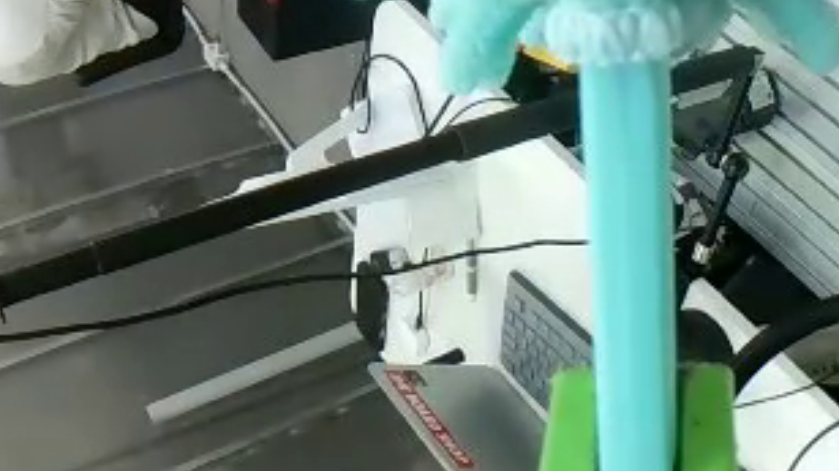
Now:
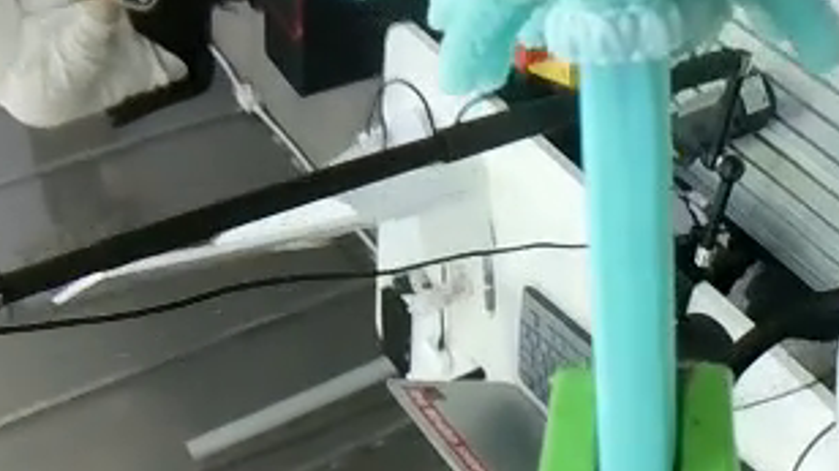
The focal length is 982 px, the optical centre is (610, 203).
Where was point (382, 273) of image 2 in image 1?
[359, 249]
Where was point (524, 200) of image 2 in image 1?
[515, 187]
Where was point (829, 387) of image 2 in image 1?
[826, 392]
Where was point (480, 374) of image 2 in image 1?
[459, 356]
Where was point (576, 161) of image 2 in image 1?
[578, 158]
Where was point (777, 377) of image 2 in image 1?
[775, 379]
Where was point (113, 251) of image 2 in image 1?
[109, 256]
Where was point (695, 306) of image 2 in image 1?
[691, 302]
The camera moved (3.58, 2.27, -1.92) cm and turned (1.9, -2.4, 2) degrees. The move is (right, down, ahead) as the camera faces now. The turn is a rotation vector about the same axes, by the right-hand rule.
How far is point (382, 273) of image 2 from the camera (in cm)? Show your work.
Same point in image 1: (359, 249)
Lens distortion: small
With the camera's turn undone = (359, 249) rotated by (-1.9, 2.4, -2) degrees = (404, 289)
Disparity in x = 404 - 382 = 22 px
Pixels from centre = 404 - 610 = -206 px
Depth = (focal length * move right - pixels from centre * move ahead) / disparity = (982 * 3.58 - (-206) * (-1.92)) / 22 = (3515.56 - 395.52) / 22 = 3120.04 / 22 = 141.8 cm
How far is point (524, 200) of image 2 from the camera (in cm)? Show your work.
Same point in image 1: (515, 187)
Lens distortion: small
With the camera's turn undone = (515, 187) rotated by (-1.9, 2.4, -2) degrees = (556, 222)
Disparity in x = 556 - 524 = 32 px
Pixels from centre = 556 - 610 = -54 px
Depth = (focal length * move right - pixels from centre * move ahead) / disparity = (982 * 3.58 - (-54) * (-1.92)) / 32 = (3515.56 - 103.68) / 32 = 3411.88 / 32 = 106.6 cm
